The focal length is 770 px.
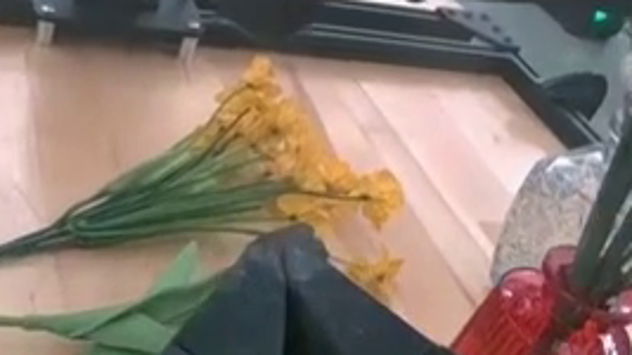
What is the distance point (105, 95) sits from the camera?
0.488 m

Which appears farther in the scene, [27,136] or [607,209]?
[27,136]

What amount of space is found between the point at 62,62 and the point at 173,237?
0.557 ft

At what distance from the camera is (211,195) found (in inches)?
16.70

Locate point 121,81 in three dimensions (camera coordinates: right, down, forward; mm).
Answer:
(-132, -65, 506)

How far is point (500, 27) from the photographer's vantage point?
2.461ft

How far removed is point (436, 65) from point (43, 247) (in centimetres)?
41.7

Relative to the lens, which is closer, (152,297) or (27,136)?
(152,297)

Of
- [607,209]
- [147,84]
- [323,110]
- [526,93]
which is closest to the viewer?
[607,209]

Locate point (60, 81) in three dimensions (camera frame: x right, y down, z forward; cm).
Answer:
(-16.7, -6.3, 48.1)

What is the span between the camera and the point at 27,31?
51.1 cm

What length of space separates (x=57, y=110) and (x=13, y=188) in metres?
0.081

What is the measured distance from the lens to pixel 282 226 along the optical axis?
1.457 feet

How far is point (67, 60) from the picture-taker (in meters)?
0.503

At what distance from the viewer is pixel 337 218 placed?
46.5cm

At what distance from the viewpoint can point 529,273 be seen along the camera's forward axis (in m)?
0.305

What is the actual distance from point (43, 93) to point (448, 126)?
310 mm

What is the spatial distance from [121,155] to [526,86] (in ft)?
1.292

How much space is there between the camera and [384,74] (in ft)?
2.126

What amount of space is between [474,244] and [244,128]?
0.164 metres

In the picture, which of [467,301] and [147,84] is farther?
[147,84]

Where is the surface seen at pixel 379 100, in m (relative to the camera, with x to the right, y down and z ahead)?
(0.047, -0.060, 0.609)

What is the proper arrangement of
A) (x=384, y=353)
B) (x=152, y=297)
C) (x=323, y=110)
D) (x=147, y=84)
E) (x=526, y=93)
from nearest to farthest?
(x=384, y=353) → (x=152, y=297) → (x=147, y=84) → (x=323, y=110) → (x=526, y=93)
